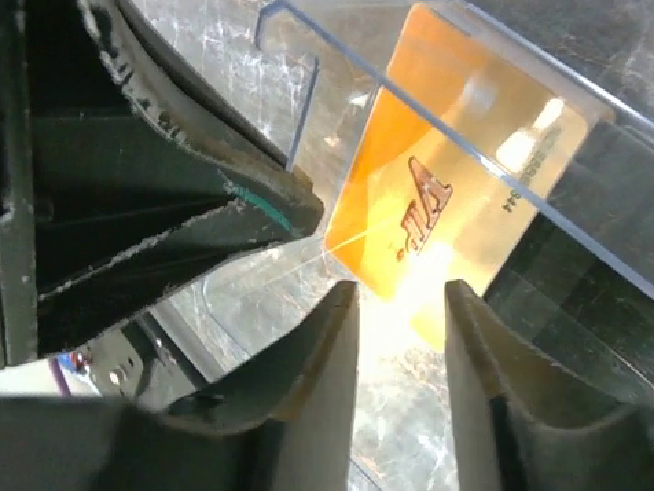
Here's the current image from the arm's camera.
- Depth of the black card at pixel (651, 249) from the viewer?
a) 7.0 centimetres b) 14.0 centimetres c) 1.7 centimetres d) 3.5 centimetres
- b
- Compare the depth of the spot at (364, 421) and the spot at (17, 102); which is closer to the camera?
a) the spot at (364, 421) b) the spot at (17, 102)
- b
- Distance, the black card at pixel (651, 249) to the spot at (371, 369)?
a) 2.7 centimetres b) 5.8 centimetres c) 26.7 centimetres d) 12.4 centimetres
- d
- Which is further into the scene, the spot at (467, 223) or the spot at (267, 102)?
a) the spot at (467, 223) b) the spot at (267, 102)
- b
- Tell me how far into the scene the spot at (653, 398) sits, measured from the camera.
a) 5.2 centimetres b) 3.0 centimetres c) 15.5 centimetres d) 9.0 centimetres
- c
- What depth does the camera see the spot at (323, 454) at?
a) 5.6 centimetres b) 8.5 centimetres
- b
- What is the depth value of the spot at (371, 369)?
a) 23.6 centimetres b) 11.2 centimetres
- a
